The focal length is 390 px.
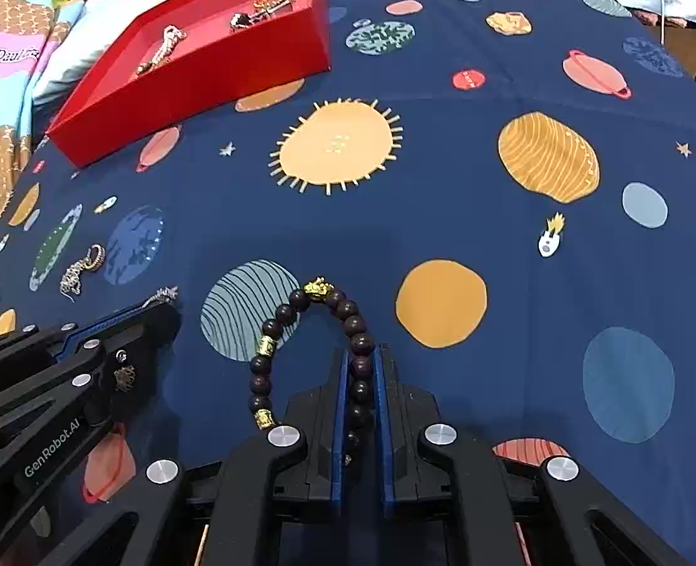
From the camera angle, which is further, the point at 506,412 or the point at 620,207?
the point at 620,207

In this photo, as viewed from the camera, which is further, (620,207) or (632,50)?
(632,50)

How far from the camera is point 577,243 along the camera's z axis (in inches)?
5.43

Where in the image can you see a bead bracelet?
[296,344]

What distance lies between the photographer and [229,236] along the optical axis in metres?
0.187

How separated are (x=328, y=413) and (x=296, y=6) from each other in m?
0.378

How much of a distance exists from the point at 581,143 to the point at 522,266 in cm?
8.0

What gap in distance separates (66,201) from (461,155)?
0.301 meters

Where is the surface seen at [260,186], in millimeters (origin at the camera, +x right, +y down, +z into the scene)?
(-45, -50, 196)

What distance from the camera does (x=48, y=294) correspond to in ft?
0.700

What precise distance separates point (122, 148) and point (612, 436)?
0.354 m

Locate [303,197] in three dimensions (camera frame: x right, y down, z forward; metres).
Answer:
(-0.021, -0.041, 0.184)

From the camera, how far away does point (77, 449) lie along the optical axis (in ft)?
0.252

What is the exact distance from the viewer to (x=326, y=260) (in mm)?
165

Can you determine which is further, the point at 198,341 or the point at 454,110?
the point at 454,110

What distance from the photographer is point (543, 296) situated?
133 millimetres

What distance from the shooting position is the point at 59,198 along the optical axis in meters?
0.269

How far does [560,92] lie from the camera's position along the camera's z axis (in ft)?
0.583
